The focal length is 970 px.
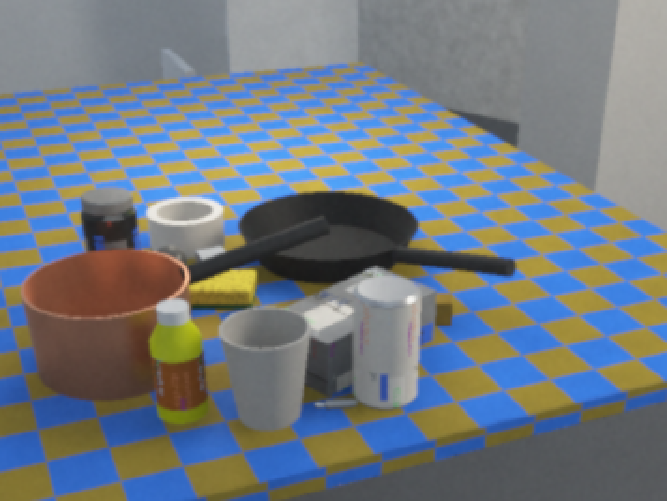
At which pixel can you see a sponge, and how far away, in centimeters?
(225, 291), 116.1 centimeters

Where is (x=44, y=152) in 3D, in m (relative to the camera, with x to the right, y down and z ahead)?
(-0.497, -0.163, 1.719)

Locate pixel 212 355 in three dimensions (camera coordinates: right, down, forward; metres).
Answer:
(-0.134, 0.117, 1.069)

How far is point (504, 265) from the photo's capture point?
111.3cm

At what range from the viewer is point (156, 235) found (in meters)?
1.310

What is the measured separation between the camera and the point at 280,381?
904 millimetres

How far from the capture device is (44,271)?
105.8 centimetres

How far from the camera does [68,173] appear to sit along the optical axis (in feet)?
5.320

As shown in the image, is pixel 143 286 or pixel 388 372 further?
pixel 143 286

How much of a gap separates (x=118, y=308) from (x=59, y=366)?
0.509ft

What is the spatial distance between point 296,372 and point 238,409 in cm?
7.5

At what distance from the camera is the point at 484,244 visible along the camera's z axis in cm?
134.7

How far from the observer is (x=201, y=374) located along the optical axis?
93.9cm

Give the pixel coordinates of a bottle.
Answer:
(178,364)

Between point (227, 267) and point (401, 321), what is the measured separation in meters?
0.235

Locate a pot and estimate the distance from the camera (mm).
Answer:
(120,288), 1115 mm

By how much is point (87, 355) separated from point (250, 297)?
25.1cm

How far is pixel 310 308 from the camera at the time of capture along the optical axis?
1.033 m
